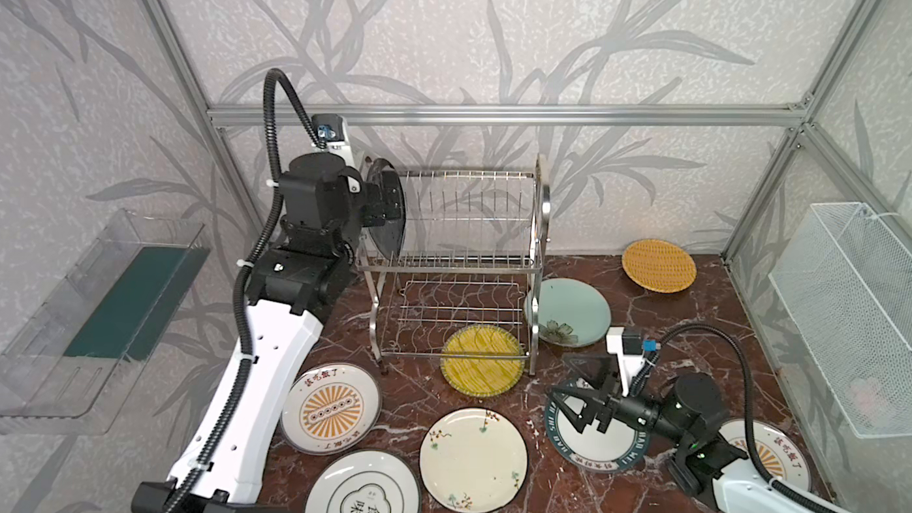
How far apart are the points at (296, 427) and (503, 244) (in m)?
0.670
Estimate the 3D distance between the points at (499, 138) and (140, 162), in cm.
66.6
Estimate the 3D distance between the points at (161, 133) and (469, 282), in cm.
65.8
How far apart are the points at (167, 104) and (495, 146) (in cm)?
62.9
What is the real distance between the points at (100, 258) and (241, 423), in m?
0.496
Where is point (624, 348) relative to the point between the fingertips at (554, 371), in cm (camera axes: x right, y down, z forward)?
8.5, -4.3, -7.4
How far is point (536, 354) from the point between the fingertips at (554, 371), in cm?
22.4
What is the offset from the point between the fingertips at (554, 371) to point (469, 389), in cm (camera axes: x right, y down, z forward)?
-13.6, 7.3, 24.4
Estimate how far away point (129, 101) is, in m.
0.789
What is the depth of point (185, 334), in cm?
94.1
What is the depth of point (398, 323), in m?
1.102
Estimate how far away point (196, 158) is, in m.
0.973
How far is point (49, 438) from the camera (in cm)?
64.6
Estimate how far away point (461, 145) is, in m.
1.054
